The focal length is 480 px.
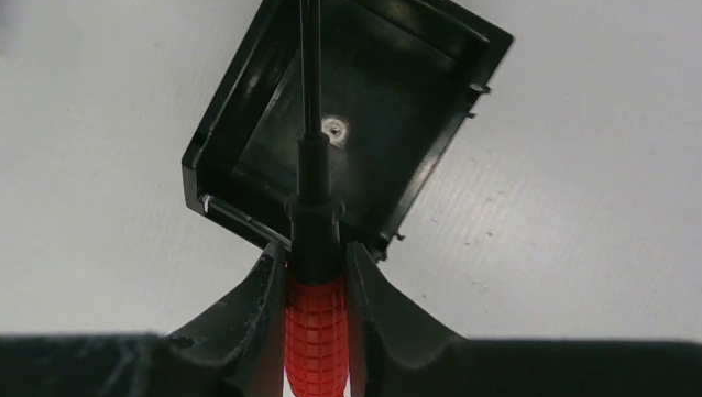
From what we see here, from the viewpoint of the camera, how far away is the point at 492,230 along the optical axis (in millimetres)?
330

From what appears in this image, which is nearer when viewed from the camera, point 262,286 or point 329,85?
point 262,286

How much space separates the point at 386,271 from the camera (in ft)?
1.113

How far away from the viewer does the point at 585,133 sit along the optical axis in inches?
12.46

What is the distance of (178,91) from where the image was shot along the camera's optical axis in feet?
1.072

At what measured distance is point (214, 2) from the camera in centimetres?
31.5

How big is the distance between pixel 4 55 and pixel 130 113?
0.104 m

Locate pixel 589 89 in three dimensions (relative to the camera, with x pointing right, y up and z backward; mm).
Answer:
(152, 70, -312)

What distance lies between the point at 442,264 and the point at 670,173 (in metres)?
0.157

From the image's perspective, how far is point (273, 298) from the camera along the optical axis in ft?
0.320

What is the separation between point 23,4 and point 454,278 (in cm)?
36.3

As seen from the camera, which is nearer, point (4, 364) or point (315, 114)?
point (4, 364)

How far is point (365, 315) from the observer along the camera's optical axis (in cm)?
8.9

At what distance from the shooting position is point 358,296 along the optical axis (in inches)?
3.92

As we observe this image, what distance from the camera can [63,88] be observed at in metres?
0.331

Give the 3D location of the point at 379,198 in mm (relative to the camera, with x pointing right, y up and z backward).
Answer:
(19, 0, -327)

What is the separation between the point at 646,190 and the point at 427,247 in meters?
0.146

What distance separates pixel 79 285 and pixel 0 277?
6.8 cm

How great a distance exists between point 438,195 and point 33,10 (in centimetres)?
31.5

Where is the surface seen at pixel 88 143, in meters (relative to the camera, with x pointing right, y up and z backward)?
(-0.193, 0.040, -0.337)

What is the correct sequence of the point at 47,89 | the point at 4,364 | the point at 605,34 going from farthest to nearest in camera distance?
1. the point at 47,89
2. the point at 605,34
3. the point at 4,364

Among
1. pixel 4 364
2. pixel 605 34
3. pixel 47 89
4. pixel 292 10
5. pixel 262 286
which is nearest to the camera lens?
pixel 4 364

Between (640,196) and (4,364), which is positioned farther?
(640,196)
